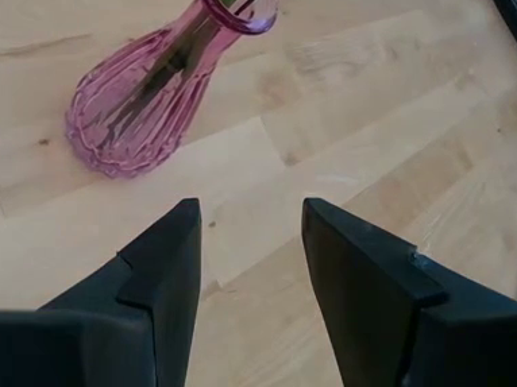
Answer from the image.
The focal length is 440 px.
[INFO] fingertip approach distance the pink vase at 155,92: 11 centimeters.
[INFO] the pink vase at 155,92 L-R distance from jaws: 4 centimeters left.
